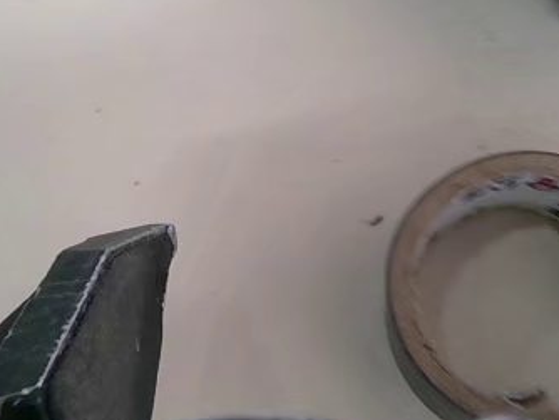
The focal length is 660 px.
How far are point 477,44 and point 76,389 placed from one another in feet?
0.364

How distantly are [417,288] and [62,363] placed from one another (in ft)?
0.210

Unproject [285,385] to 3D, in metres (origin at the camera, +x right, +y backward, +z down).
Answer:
(0.001, -0.114, 0.030)

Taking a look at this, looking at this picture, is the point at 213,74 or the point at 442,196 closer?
the point at 442,196

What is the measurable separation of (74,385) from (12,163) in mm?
90

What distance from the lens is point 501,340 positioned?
109 millimetres

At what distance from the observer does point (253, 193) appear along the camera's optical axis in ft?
0.431

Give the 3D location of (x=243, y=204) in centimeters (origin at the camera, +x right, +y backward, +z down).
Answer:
(-0.7, -13.0, -0.1)

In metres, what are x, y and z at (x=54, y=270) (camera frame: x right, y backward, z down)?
(-0.025, -0.077, 0.007)

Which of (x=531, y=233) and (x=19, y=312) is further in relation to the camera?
(x=531, y=233)

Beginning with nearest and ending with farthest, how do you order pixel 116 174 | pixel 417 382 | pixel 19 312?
pixel 19 312 → pixel 417 382 → pixel 116 174

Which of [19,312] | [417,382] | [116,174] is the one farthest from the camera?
[116,174]

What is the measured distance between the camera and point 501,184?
114mm

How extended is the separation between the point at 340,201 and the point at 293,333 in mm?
28

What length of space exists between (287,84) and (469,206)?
0.048 m

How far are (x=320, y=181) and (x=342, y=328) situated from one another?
0.099ft

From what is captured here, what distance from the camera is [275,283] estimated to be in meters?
0.122

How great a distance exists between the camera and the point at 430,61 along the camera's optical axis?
0.140 metres

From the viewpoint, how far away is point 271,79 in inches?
5.61

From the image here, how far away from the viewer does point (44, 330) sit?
0.066m

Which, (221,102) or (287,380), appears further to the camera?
(221,102)

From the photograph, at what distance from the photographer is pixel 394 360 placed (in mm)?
113

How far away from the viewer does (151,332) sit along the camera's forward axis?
92 mm
